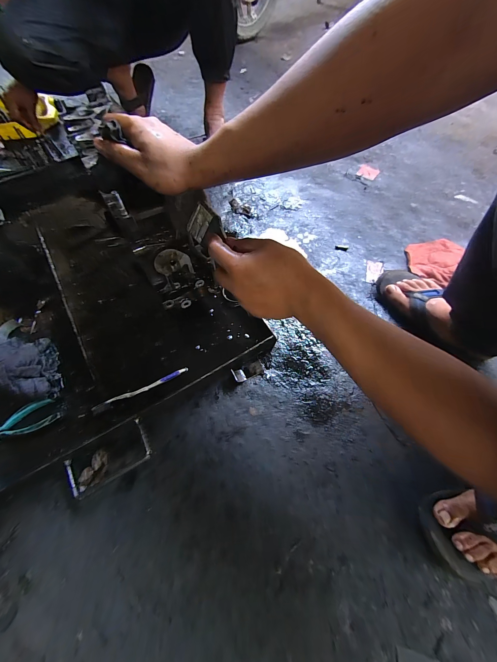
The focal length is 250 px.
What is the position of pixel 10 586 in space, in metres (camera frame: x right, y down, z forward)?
(-0.362, 0.389, 0.375)

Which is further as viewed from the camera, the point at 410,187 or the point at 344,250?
the point at 410,187

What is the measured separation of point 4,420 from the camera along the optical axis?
1.479 feet

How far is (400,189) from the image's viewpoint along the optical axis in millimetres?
758

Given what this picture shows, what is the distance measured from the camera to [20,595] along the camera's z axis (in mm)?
370

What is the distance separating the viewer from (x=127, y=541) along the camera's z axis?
0.39 m

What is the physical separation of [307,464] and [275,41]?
6.319 feet

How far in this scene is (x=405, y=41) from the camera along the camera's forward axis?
6.59 inches

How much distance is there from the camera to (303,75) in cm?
20.4

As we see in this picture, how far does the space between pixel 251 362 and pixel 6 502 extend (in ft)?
1.57

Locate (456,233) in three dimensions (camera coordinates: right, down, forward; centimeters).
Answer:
(57.0, -26.8, 67.6)

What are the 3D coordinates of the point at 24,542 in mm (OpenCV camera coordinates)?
(-360, 340, 397)

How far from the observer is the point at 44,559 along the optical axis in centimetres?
38.5

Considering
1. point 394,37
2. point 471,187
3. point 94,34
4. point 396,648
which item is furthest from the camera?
point 471,187

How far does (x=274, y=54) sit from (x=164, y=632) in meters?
1.99

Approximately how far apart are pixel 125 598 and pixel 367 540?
0.37 m

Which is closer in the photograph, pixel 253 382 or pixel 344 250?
pixel 253 382

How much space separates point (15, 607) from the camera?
14.39 inches

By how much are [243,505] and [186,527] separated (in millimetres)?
94

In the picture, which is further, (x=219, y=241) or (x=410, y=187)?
(x=410, y=187)

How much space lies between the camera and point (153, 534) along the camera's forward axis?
39.2cm

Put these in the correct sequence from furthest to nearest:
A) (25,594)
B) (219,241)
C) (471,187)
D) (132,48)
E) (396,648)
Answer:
1. (471,187)
2. (132,48)
3. (25,594)
4. (396,648)
5. (219,241)

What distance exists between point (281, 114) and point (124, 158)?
17.7cm
